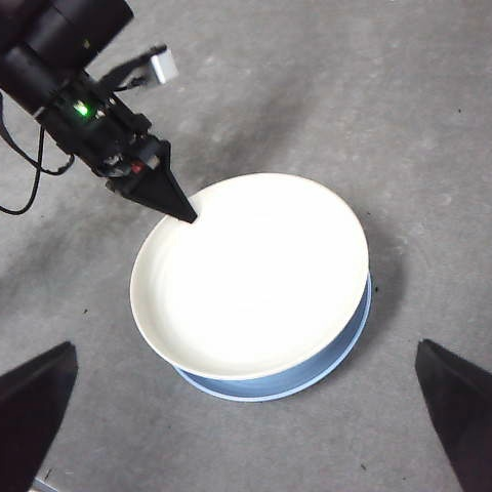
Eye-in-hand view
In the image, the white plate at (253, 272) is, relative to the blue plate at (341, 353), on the left.
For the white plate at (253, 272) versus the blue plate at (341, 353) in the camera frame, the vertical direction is up.
